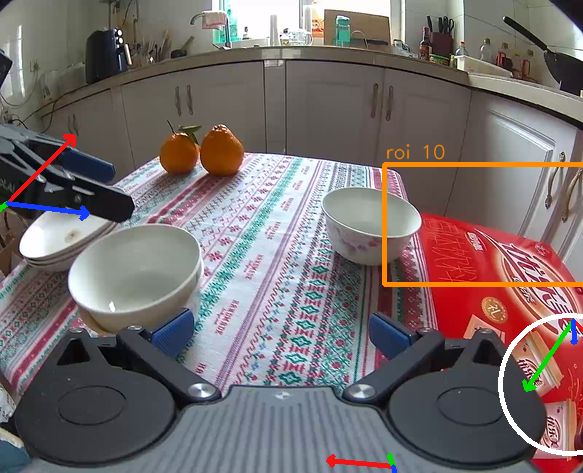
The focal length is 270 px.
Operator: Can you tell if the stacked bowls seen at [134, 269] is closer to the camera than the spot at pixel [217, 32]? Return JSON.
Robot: {"result": true}
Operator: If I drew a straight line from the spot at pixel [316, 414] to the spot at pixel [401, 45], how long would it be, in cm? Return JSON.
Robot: {"result_cm": 157.8}
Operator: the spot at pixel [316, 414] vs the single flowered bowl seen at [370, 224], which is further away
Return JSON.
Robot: {"result": "single flowered bowl seen at [370, 224]"}
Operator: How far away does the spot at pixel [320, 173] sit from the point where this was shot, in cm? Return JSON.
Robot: {"result_cm": 48.4}
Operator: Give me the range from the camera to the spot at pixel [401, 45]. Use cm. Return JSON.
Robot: {"result_cm": 100.9}
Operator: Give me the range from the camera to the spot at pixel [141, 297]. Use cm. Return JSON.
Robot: {"result_cm": 22.6}
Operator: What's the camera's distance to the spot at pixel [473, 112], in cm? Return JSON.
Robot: {"result_cm": 75.1}
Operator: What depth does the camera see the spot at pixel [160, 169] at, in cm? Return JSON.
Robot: {"result_cm": 52.5}
